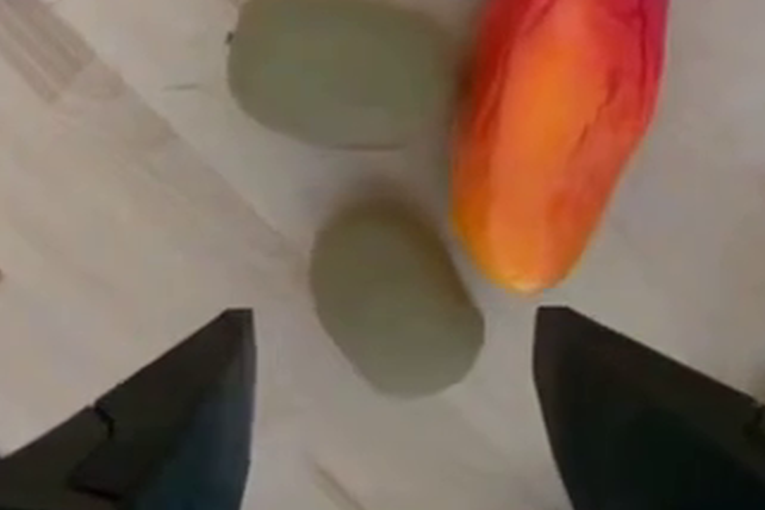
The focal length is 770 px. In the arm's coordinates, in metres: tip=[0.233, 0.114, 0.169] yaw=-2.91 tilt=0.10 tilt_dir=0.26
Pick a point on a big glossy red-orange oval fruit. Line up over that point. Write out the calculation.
Big glossy red-orange oval fruit: pixel (566, 67)
Going straight down, the gripper lands at: (398, 101)
Error right in the image ≈ 0.051 m
Error up in the image ≈ 0.012 m
Image right, in the arm's axes = (cos(yaw), sin(yaw)) = (cos(-2.91), sin(-2.91)) = (-0.973, -0.230)
Image up, in the arm's axes = (-sin(yaw), cos(yaw)) = (0.230, -0.973)
Move = error right * image right + error up * image up = 0.051 * (-0.973, -0.230) + 0.012 * (0.230, -0.973) = (-0.047, -0.023) m
Target = tip + move = (0.233, 0.114) + (-0.047, -0.023) = (0.186, 0.091) m
Distance to move = sqrt((-0.047)^2 + (-0.023)^2) = 0.052 m
Lined up before the move (within 0.02 m)? 0.052 >= 0.02, so no
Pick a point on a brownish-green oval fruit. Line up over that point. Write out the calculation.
Brownish-green oval fruit: pixel (344, 60)
Going straight down, the gripper lands at: (398, 101)
Error right in the image ≈ -0.017 m
Error up in the image ≈ 0.014 m
Image right, in the arm's axes = (cos(yaw), sin(yaw)) = (cos(-2.91), sin(-2.91)) = (-0.973, -0.230)
Image up, in the arm's axes = (-sin(yaw), cos(yaw)) = (0.230, -0.973)
Move = error right * image right + error up * image up = -0.017 * (-0.973, -0.230) + 0.014 * (0.230, -0.973) = (0.020, -0.010) m
Target = tip + move = (0.233, 0.114) + (0.020, -0.010) = (0.253, 0.104) m
Distance to move = sqrt(0.020^2 + (-0.010)^2) = 0.022 m
Lined up before the move (within 0.02 m)? 0.022 >= 0.02, so no
